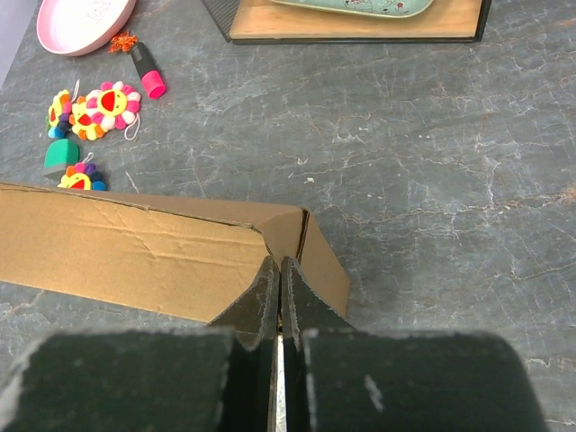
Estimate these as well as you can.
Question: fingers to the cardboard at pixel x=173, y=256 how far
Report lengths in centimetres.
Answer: 6.6 cm

